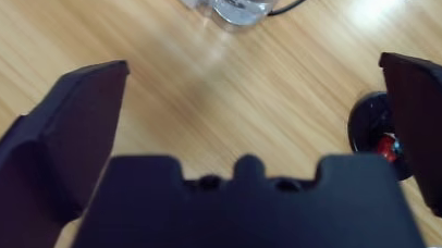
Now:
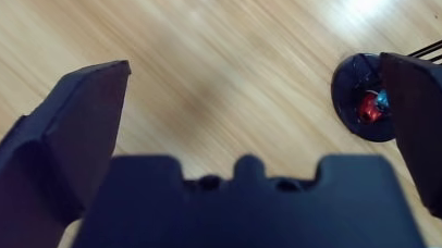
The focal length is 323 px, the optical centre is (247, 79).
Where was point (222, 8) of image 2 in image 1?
[243, 47]
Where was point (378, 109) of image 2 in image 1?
[394, 153]
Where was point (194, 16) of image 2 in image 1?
[217, 58]
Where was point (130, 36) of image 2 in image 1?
[156, 79]
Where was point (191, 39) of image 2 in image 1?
[214, 81]
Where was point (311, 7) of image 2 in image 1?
[330, 45]
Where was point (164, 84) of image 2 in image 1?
[189, 126]
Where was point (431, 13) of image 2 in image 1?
out of view
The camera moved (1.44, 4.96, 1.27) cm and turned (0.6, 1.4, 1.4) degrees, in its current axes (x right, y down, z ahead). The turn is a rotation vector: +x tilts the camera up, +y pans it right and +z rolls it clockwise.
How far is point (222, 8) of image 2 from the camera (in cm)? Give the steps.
Same point in image 1: (243, 47)
Lens distortion: small
Corrected for the turn = (243, 47) rotated by (-0.6, -1.4, -1.4) degrees = (234, 51)
Disparity in y = 51 − 8 = 43 px
Pixels from centre = 51 − 79 = -28 px
Depth = (focal length × move down − pixels from centre × move ahead) / disparity = (323 × 4.96 − (-28) × 1.27) / 43 = (1602.08 − (-35.56)) / 43 = 1637.64 / 43 = 38.1 cm
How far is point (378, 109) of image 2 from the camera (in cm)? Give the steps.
Same point in image 1: (394, 153)
Lens distortion: small
Corrected for the turn = (394, 153) rotated by (-0.6, -1.4, -1.4) degrees = (387, 152)
Disparity in y = 152 − 109 = 43 px
Pixels from centre = 152 − 79 = 73 px
Depth = (focal length × move down − pixels from centre × move ahead) / disparity = (323 × 4.96 − 73 × 1.27) / 43 = (1602.08 − 92.71) / 43 = 1509.37 / 43 = 35.1 cm
